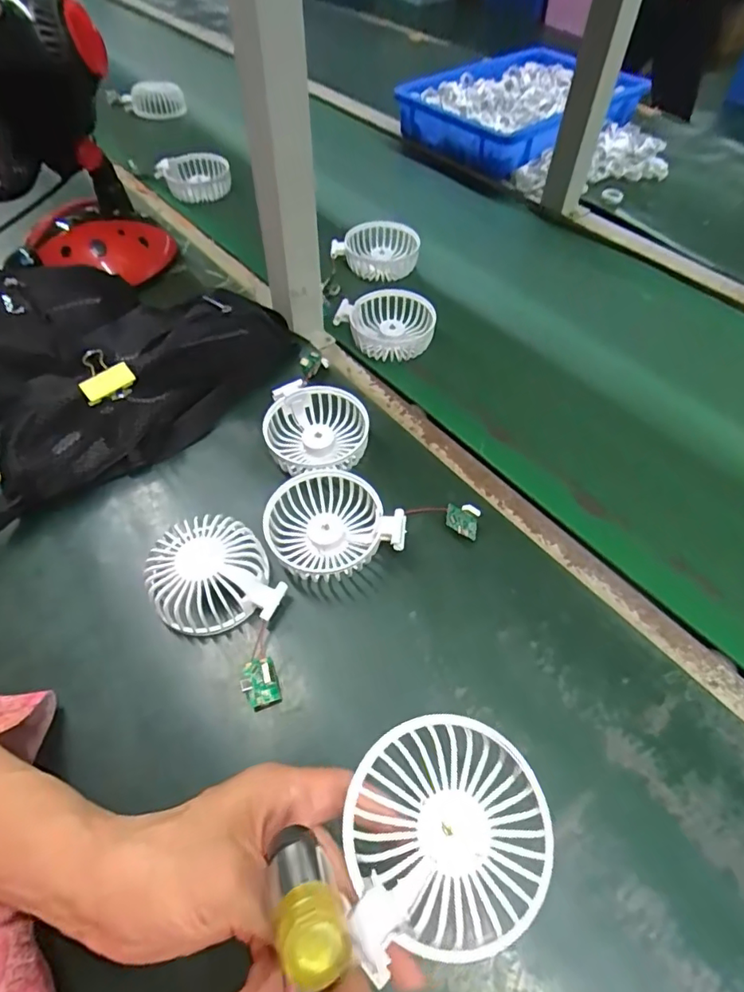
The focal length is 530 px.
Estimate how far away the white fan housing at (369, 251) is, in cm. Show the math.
Opposite edges: (330, 251), (419, 251)
Physical span ≈ 10.8 cm
Span in pixels = 419 − 330 = 89 px
Depth = focal length × physical span ÷ span in pixels = 530 × 10.8 ÷ 89 = 64.3 cm
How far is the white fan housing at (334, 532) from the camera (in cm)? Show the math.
Opposite edges: (262, 525), (405, 525)
Physical span ≈ 11.3 cm
Span in pixels = 405 − 262 = 143 px
Depth = focal length × physical span ÷ span in pixels = 530 × 11.3 ÷ 143 = 41.9 cm
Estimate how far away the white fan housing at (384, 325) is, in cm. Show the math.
Opposite edges: (332, 323), (436, 323)
Physical span ≈ 11.0 cm
Span in pixels = 436 − 332 = 104 px
Depth = focal length × physical span ÷ span in pixels = 530 × 11.0 ÷ 104 = 56.1 cm
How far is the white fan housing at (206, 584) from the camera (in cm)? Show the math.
Opposite edges: (144, 583), (286, 584)
Physical span ≈ 10.4 cm
Span in pixels = √((286 − 144)² + (584 − 583)²) = 142 px
Depth = focal length × physical span ÷ span in pixels = 530 × 10.4 ÷ 142 = 38.8 cm
